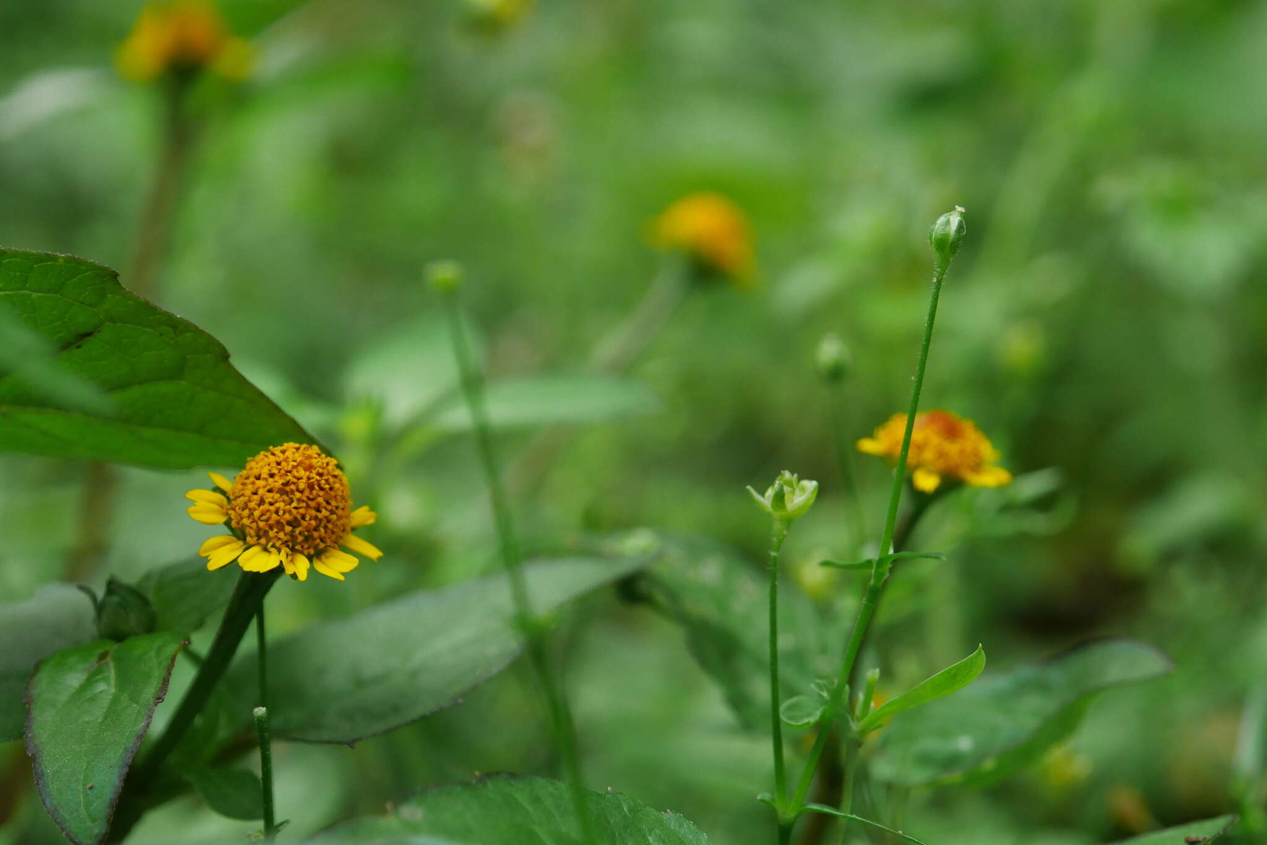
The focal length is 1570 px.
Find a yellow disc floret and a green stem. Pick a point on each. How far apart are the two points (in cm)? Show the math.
Yellow disc floret: pixel (939, 450), depth ≈ 13.3 cm
Green stem: pixel (880, 559), depth ≈ 11.2 cm
Difference across the image ≈ 1.1 cm
Depth difference = 13.3 - 11.2 = 2.1 cm
Distance = √(difference across the image² + depth difference²) = √(1.1² + 2.1²) = 2.4 cm
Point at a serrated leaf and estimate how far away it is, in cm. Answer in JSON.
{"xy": [406, 653], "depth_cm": 12.6}
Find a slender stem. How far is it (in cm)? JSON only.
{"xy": [774, 672], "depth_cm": 11.2}
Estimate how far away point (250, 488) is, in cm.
11.8
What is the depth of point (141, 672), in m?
0.111
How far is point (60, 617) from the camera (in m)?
0.123
